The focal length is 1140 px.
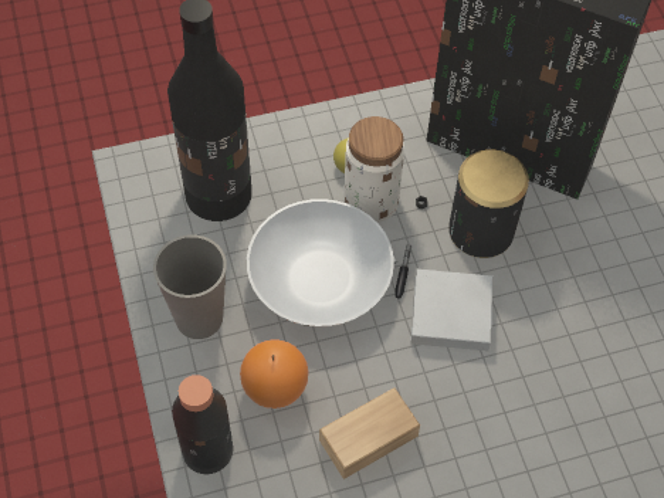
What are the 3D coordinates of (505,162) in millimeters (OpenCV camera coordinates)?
(183, -91, 1201)

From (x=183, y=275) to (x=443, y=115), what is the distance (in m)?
0.349

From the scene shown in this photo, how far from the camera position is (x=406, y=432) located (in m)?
1.127

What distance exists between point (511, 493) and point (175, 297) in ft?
1.255

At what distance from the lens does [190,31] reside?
3.461ft

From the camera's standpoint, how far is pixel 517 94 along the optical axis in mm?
1211

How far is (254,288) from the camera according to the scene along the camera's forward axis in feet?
3.935

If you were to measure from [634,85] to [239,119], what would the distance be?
0.530 meters

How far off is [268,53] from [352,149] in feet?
3.630

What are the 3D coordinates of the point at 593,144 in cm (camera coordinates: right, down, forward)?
(28.1, -11.3, 122.0)

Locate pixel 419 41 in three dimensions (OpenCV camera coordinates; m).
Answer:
(0.174, -0.413, 2.274)

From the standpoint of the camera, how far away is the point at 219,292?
1139 mm

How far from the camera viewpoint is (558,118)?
47.74 inches

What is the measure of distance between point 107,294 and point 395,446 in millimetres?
948

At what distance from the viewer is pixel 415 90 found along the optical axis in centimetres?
139.0

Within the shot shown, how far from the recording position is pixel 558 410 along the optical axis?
1.174 metres

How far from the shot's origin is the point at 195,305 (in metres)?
1.130
